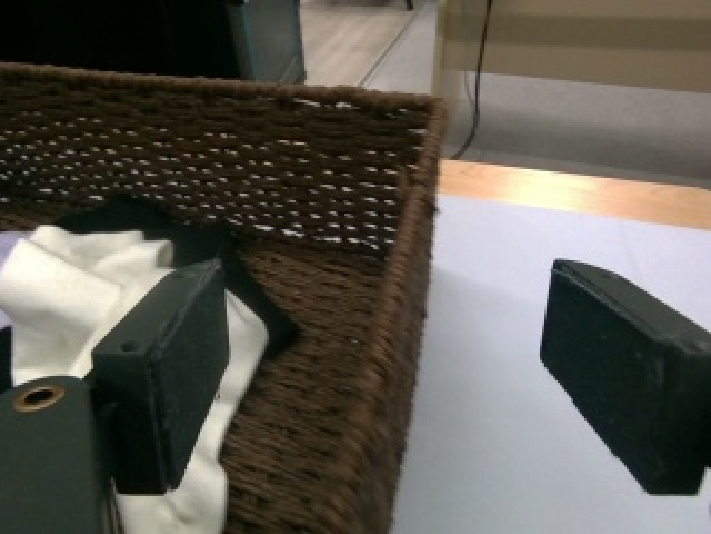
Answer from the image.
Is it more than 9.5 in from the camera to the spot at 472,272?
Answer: yep
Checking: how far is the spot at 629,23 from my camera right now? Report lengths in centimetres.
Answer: 122.7 cm
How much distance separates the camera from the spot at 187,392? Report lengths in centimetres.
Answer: 8.1 cm
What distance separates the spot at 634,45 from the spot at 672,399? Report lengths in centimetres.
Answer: 148.8 cm
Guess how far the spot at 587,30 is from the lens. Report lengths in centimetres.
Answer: 126.2 cm
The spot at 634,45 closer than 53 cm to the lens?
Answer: nope
